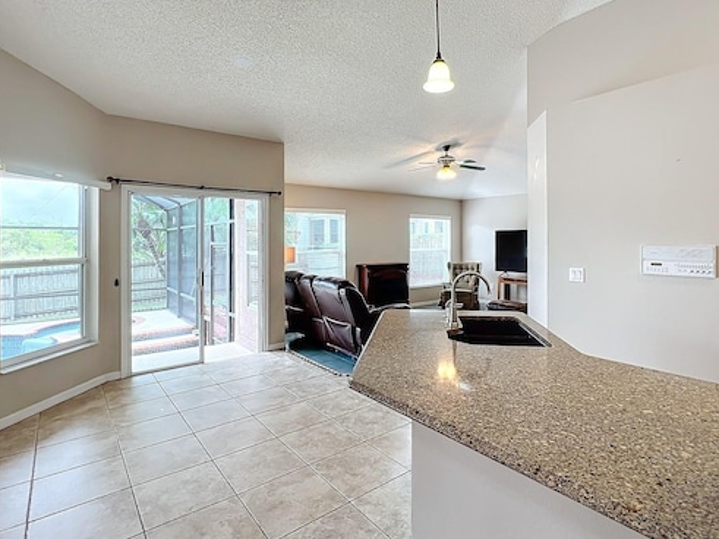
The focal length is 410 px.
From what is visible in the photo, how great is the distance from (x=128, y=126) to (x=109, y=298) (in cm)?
176

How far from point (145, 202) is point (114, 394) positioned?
201 cm

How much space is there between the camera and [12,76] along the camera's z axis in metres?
3.32

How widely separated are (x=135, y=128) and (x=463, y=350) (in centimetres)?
426

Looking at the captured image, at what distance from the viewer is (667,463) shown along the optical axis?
0.86 m

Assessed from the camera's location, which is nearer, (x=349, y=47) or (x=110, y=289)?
(x=349, y=47)

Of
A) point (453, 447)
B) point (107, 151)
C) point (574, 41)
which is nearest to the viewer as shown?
point (453, 447)

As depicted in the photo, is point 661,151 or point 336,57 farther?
point 336,57

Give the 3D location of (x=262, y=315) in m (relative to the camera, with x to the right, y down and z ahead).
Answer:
(-1.20, 0.57, 5.34)

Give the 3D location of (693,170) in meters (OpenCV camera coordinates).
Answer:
(1.95, -0.58, 2.20)

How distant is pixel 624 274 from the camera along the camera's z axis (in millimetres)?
2570

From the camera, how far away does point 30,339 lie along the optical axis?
3.75 metres

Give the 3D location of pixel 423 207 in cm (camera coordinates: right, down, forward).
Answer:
(151, -145, 922)

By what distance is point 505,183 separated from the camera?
25.7 feet

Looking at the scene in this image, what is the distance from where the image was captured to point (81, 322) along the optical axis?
4.22 meters

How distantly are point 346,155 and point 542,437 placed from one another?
5454 mm

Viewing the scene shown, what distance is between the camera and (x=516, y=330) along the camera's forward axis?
2218mm

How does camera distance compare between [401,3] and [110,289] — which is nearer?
[401,3]

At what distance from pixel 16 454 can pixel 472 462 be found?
3162mm

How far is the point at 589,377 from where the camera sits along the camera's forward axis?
4.52 ft

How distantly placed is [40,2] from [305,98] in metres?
2.03

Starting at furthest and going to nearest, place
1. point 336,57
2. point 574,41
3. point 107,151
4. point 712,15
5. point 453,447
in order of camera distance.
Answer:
point 107,151
point 336,57
point 574,41
point 712,15
point 453,447

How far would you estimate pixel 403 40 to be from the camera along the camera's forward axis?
3045 mm
